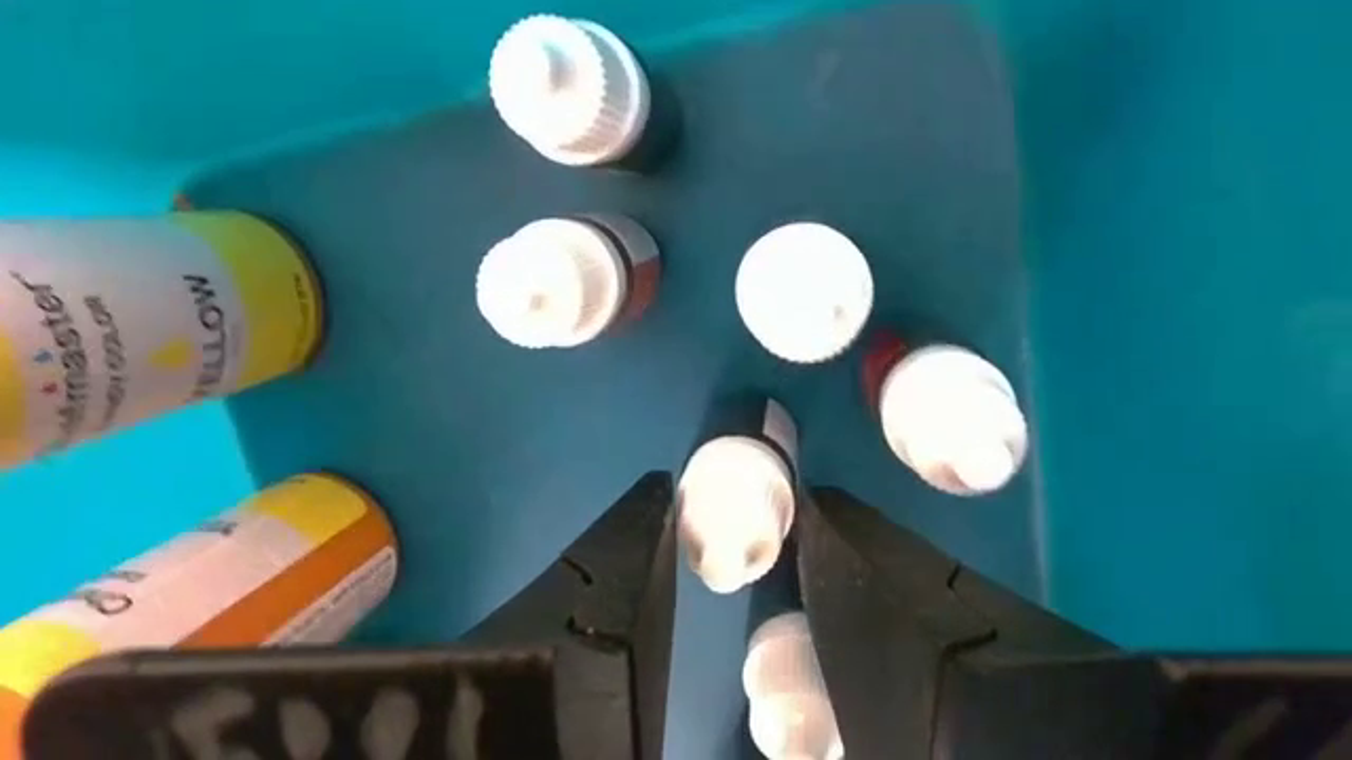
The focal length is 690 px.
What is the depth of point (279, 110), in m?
0.12
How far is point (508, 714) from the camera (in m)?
0.04
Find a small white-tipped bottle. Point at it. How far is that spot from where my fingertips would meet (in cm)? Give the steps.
Where the fingertips would meet: pixel (745, 505), depth ~ 11.0 cm
Small white-tipped bottle: pixel (571, 275), depth ~ 9.0 cm
Forward = object depth - fingertip depth = 9.0 - 11.0 = -2.0 cm
Right of the fingertips ~ -2.5 cm
Down from the fingertips ~ -3.4 cm
Distance = sqrt(forward**2 + right**2 + down**2) = sqrt((-2.0)**2 + (-2.5)**2 + (-3.4)**2) = 4.7 cm
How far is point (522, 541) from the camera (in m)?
0.15
